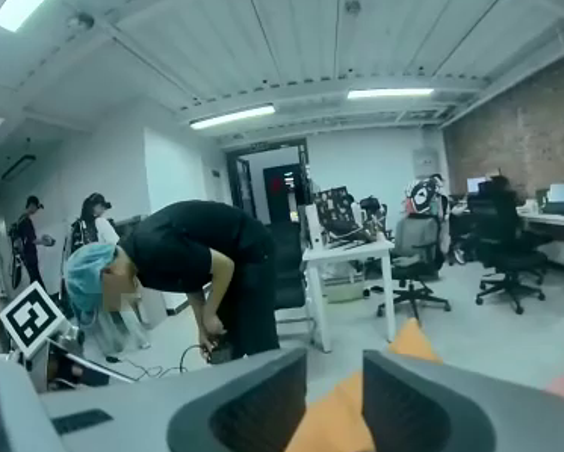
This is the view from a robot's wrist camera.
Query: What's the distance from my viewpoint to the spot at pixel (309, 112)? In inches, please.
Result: I'd estimate 151 inches.
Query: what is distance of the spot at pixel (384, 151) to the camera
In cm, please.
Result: Somewhere near 437 centimeters.
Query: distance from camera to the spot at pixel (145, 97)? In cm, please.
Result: It's roughly 278 centimeters from the lens.
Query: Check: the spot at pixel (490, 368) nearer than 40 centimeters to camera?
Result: No
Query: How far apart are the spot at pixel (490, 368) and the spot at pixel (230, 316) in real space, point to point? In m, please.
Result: Just about 1.53 meters.
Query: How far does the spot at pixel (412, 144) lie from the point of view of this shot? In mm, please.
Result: It's roughly 4217 millimeters from the lens.
